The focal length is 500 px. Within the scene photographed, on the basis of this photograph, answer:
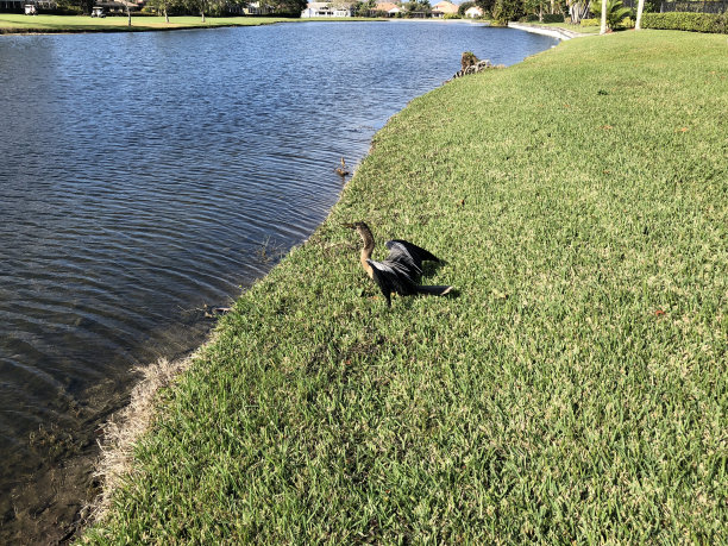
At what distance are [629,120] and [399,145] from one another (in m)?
5.20

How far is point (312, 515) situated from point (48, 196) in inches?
366

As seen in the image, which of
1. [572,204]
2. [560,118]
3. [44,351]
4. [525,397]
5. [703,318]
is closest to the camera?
[525,397]

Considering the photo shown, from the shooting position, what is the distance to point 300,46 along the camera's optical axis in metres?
50.3

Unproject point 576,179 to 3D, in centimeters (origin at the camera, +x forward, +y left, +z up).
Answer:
(779, -332, 147)

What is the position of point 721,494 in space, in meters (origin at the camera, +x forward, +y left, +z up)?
(2.76, -1.98, -1.22)

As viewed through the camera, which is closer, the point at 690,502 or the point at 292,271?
the point at 690,502

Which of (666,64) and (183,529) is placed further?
(666,64)

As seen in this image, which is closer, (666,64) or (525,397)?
(525,397)

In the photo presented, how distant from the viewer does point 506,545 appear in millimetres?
2631

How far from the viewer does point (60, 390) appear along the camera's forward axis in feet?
15.3

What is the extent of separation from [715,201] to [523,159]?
3.25 m

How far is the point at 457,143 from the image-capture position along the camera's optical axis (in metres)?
11.2

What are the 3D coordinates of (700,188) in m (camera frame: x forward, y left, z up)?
(7.03, -4.74, 1.19)

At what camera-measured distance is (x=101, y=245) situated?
7.67 metres

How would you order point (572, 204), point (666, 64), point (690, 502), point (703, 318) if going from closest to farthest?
point (690, 502)
point (703, 318)
point (572, 204)
point (666, 64)

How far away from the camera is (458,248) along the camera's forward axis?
592 centimetres

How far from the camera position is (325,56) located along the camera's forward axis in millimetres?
40719

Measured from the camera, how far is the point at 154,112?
18.1 metres

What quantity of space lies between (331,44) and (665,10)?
32403 millimetres

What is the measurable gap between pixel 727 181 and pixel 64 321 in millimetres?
9016

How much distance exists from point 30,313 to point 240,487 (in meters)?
4.30

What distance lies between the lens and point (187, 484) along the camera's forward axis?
3.12m
